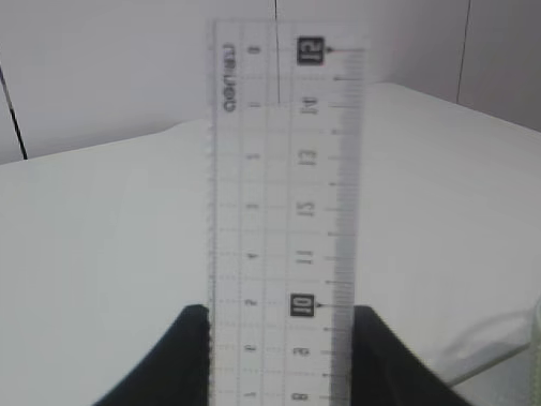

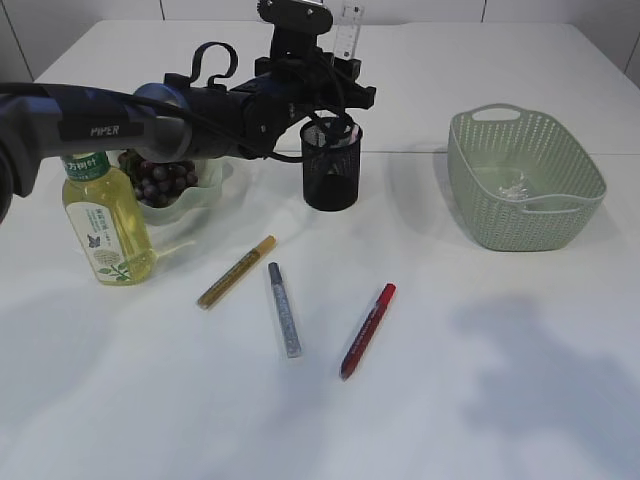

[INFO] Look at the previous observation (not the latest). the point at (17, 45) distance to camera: 669 mm
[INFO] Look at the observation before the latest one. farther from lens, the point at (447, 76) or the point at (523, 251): The point at (447, 76)
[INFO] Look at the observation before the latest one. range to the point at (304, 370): 113 mm
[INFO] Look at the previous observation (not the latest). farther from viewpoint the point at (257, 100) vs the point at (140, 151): The point at (140, 151)
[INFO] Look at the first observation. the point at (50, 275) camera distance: 469 mm
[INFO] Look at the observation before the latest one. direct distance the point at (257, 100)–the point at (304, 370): 57 mm
